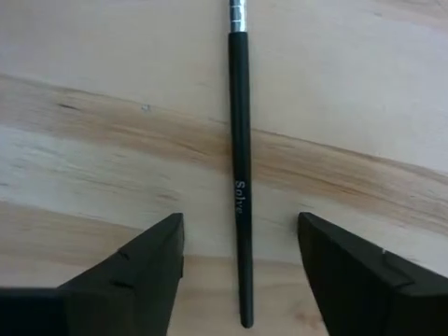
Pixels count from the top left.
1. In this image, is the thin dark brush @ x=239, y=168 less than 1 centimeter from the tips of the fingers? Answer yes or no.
no
